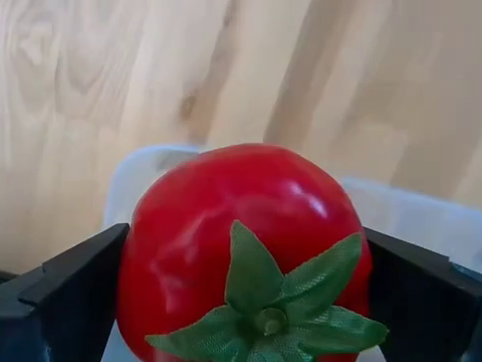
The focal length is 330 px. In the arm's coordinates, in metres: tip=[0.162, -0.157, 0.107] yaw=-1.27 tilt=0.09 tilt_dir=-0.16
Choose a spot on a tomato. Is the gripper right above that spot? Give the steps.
Tomato: at (244, 241)
Spot straight below the gripper: (231, 240)
Gap right in the image ≈ -0.003 m
Gap up in the image ≈ 0.019 m
Image right, in the arm's axes = (cos(yaw), sin(yaw)) = (cos(-1.27), sin(-1.27)) = (0.296, -0.955)
Image up, in the arm's axes = (-sin(yaw), cos(yaw)) = (0.955, 0.296)
Move = gap right * image right + gap up * image up = -0.003 * (0.296, -0.955) + 0.019 * (0.955, 0.296) = (0.017, 0.008) m
Target = tip + move = (0.162, -0.157) + (0.017, 0.008) = (0.179, -0.149) m
Length of the move = sqrt(0.017^2 + 0.008^2) = 0.019 m
Lined up (within 0.02 m)? 0.019 < 0.02, so yes
